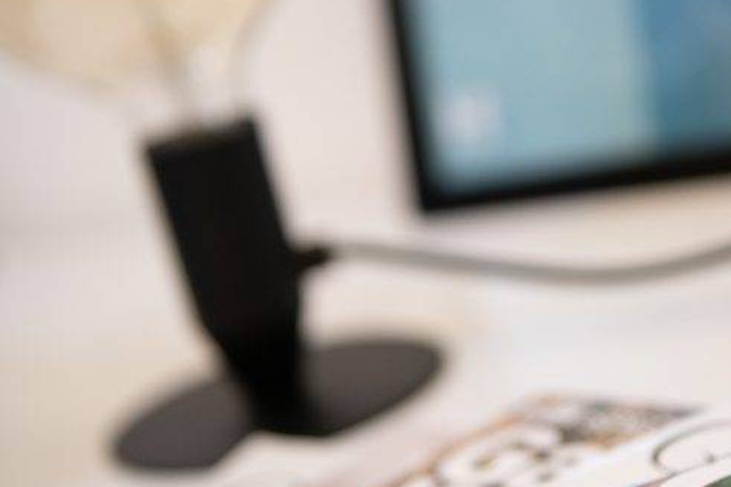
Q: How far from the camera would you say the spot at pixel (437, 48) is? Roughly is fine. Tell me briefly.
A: That's 63 centimeters.
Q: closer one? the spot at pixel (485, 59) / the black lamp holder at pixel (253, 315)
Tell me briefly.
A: That would be the black lamp holder at pixel (253, 315).
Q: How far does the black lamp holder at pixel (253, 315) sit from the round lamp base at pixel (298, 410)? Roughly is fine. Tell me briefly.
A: Roughly 3 centimeters in a straight line.
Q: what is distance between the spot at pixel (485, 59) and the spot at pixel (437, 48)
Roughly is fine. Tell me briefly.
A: It comes to 2 centimeters.
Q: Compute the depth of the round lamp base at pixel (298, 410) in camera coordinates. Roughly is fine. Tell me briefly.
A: Its depth is about 50 centimeters.
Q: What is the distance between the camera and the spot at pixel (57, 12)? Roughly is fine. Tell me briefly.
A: 47 centimeters from the camera.
